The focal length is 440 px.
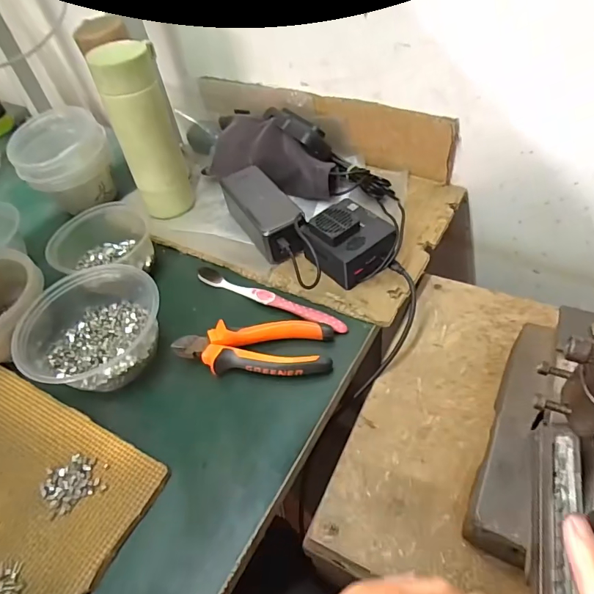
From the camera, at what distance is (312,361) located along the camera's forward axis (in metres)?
0.405

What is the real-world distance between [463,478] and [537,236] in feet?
1.105

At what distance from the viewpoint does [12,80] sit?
75.1 cm

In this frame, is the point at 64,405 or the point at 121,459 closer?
the point at 121,459

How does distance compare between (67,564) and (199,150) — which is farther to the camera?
(199,150)

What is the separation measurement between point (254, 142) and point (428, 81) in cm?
21.8

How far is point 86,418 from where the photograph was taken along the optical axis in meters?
0.412

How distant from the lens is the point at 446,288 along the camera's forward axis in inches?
19.01

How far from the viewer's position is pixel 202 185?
24.36 inches

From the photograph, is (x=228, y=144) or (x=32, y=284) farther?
(x=228, y=144)

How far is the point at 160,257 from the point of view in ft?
1.780

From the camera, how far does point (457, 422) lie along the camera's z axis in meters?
0.386

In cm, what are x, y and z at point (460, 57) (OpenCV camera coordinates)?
(16.9, -24.7, 45.4)

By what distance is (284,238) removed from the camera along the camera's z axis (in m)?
0.473

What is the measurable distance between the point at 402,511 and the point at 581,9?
0.447m

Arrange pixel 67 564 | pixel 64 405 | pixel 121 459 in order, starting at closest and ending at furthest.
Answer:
pixel 67 564 → pixel 121 459 → pixel 64 405

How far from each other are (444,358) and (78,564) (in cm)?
34.9

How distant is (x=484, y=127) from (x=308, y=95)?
0.732ft

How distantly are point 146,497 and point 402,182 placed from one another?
45.5cm

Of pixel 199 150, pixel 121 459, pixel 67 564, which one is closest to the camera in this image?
pixel 67 564

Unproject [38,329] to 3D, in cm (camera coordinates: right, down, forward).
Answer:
(-25.9, 3.3, 44.2)

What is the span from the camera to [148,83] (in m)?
0.470

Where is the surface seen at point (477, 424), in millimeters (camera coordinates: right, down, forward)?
(157, 110, 382)
